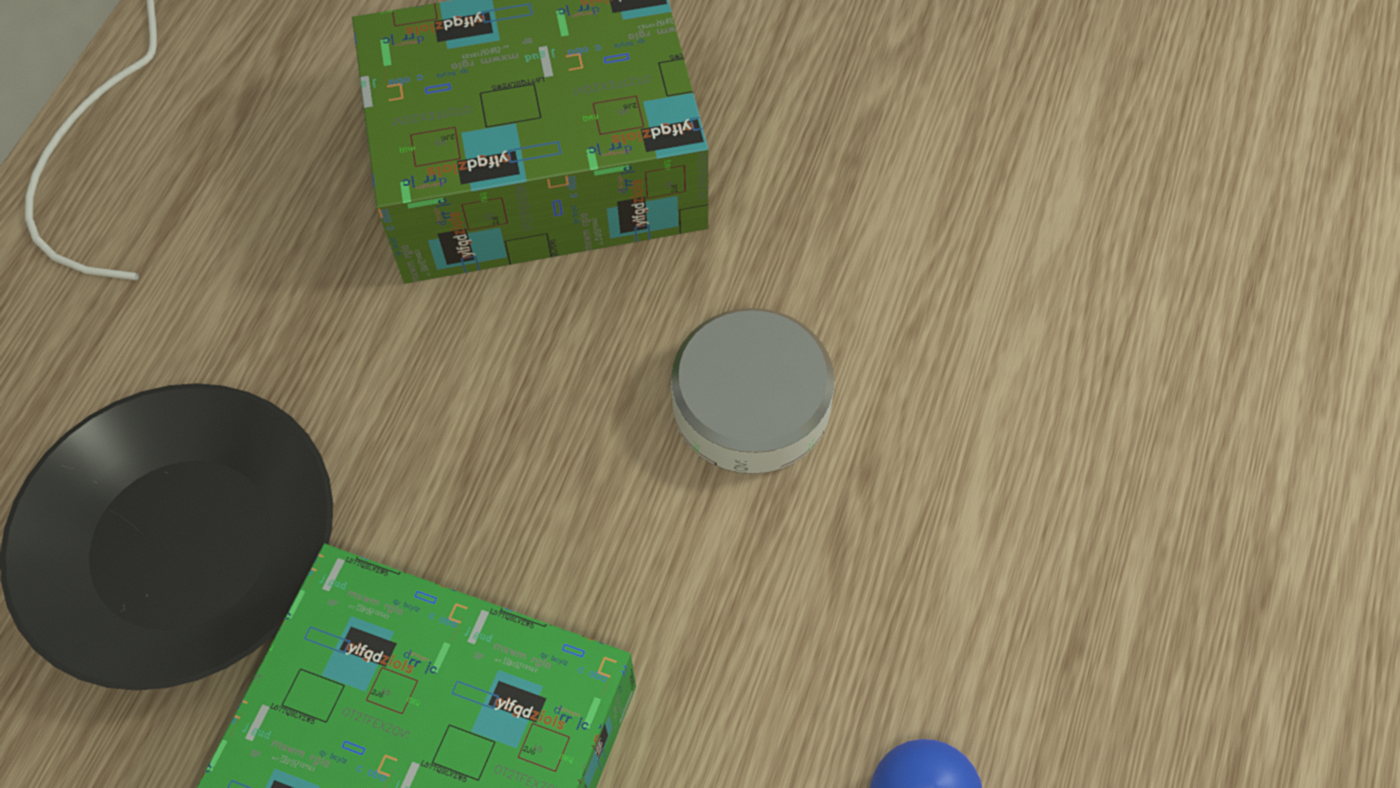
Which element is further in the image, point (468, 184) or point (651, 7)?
point (651, 7)

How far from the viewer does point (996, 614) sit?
708 mm

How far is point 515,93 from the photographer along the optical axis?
76.7cm

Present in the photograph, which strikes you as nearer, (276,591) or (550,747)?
(550,747)

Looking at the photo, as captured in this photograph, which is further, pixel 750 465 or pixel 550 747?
pixel 750 465

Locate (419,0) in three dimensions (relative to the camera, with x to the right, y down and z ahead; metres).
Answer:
(-0.178, -0.250, 0.899)

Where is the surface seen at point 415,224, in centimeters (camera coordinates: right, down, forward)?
(-15.2, -9.0, 75.3)

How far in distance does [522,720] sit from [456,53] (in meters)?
0.37

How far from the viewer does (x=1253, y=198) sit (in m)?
0.82

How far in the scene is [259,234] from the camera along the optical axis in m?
0.82

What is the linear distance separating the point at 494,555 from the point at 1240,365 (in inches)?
16.36

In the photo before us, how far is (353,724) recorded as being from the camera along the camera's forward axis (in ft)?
2.06

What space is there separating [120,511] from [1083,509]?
0.50 metres

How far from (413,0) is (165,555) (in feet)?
1.27

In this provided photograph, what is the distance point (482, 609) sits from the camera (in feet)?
2.14

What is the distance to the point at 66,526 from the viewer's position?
0.72 meters

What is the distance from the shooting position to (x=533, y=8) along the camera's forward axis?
0.80m

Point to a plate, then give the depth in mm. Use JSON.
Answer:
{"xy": [165, 536], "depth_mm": 726}

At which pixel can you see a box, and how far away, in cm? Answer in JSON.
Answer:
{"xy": [528, 130], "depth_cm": 75.5}
